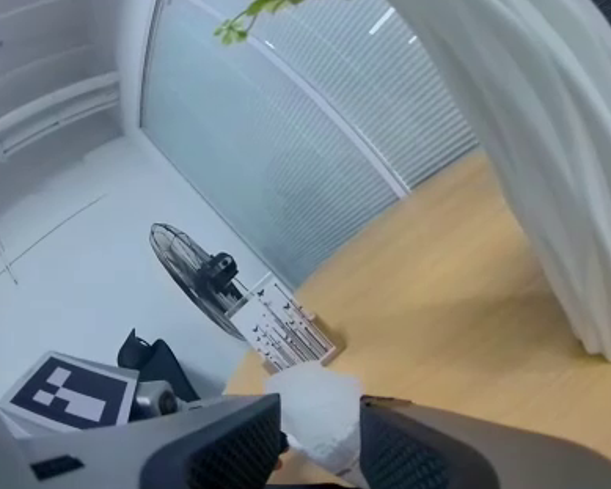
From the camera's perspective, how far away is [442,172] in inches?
29.16

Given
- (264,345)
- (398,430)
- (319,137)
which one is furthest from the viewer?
(319,137)

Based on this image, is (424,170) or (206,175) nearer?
(424,170)

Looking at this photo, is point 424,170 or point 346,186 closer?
point 424,170

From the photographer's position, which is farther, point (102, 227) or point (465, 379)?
point (102, 227)

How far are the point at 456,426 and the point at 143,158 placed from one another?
93.29 inches

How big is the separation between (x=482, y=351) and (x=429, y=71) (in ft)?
2.757

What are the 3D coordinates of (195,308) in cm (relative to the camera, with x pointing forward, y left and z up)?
(146.5, 73.8, -41.5)

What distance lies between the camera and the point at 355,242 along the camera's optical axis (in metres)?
0.833

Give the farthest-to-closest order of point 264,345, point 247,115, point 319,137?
point 247,115 → point 319,137 → point 264,345

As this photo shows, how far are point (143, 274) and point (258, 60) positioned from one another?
4.714ft

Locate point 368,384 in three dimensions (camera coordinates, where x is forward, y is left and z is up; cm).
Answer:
(20.2, -6.1, -13.6)

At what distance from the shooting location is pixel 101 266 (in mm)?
1370

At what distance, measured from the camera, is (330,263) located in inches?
33.96

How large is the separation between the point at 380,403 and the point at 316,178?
3.546ft

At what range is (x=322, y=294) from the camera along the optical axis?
0.588m

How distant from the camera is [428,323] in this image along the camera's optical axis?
0.213m

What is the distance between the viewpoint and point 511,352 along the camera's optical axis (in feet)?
0.385

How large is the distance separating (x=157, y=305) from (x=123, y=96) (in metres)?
1.722

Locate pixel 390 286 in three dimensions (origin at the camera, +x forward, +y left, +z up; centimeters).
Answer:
(34.7, -13.1, -6.4)

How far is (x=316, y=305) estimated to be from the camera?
0.546m

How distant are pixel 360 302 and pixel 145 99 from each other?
2.027 m

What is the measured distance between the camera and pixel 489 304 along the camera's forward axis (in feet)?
0.555
